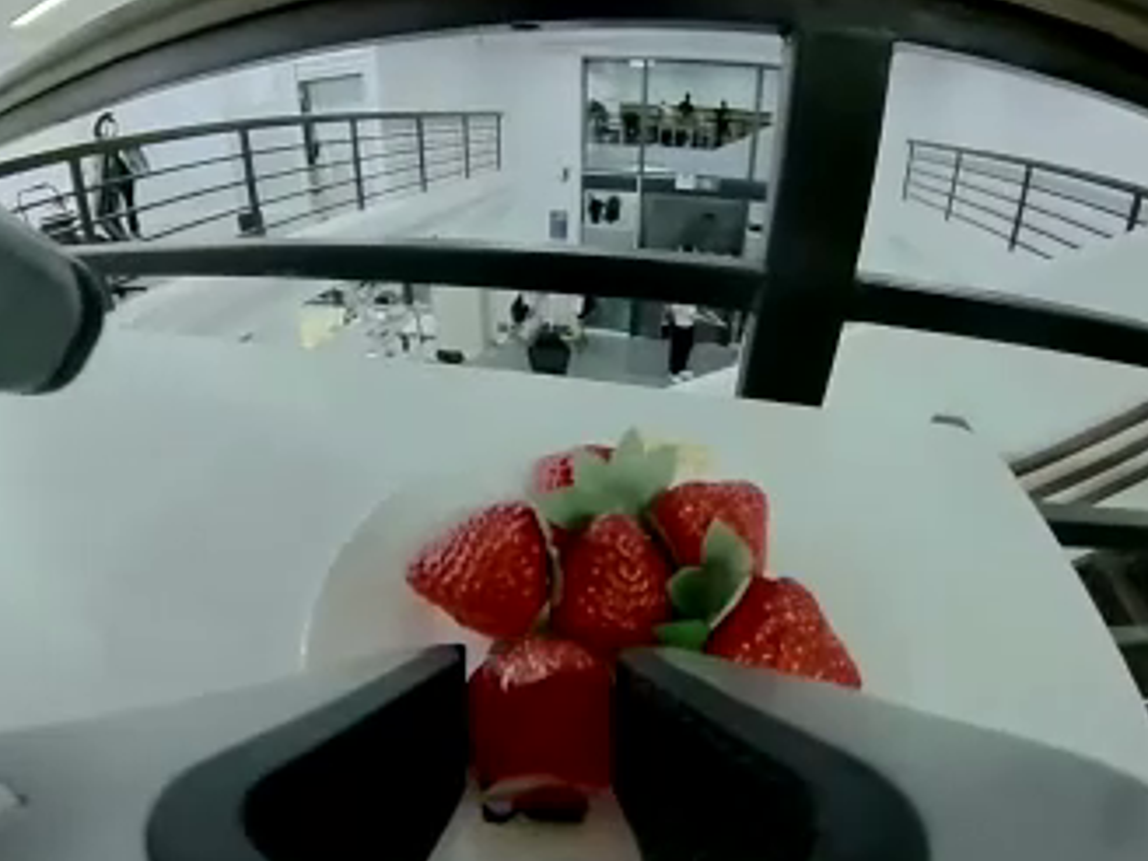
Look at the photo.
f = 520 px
the red strawberry at x=488, y=568 - width (cm): 2.8
